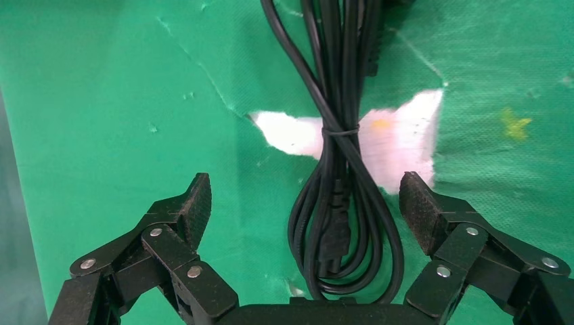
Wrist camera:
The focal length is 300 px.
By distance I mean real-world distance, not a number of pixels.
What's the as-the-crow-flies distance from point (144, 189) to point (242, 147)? Somewhere around 10.0 centimeters.
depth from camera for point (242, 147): Estimated at 20.2 centimeters.
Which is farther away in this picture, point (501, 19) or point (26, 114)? Point (26, 114), I'd say.
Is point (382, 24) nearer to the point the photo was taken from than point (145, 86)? Yes
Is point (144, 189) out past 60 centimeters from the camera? No
